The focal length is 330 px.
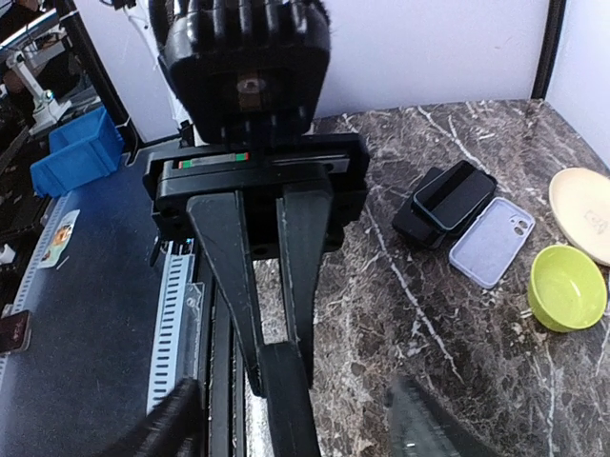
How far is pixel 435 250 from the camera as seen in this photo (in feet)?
1.33

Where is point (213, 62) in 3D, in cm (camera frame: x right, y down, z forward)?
(-1.9, -3.9, 6.9)

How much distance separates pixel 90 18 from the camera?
0.46 meters

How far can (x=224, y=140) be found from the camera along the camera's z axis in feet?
0.37

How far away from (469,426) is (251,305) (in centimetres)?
30.8

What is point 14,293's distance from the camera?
48.5 centimetres

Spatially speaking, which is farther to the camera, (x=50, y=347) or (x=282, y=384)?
(x=50, y=347)

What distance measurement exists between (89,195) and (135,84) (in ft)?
0.87

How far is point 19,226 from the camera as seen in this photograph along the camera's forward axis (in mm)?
594

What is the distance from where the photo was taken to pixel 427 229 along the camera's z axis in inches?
15.96

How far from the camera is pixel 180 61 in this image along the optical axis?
66 millimetres

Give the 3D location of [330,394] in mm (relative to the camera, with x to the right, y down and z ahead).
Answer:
(37, 178, 320)

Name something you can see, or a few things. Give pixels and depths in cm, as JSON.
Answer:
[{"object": "green bowl", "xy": [564, 287], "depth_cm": 31.9}, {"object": "phone case", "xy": [491, 241], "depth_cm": 39.4}]

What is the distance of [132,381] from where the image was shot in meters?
0.35

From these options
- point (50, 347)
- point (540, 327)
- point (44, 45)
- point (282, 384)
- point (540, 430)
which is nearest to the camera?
point (282, 384)

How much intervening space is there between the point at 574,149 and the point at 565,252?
1.102 ft

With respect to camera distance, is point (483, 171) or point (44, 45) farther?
point (44, 45)

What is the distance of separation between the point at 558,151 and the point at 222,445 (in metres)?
0.73
